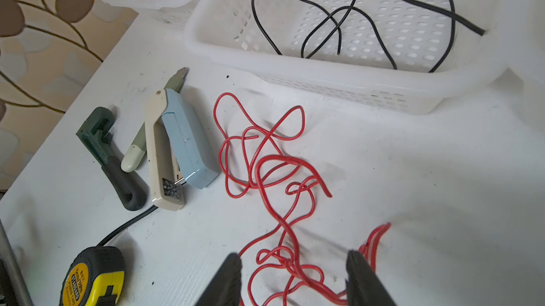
After applying np.flipud to the image, which would appear higher, the yellow tape measure or the black tool handle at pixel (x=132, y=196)? Answer: the yellow tape measure
Zoomed in at the top of this image and scrolling down, which of the black tool handle or the yellow tape measure comes into view first? Answer: the black tool handle
Suppose a grasp at the current spot misses the black tool handle. Seen from the camera, which side of the black tool handle did the empty grasp land on, left or right? Answer: right
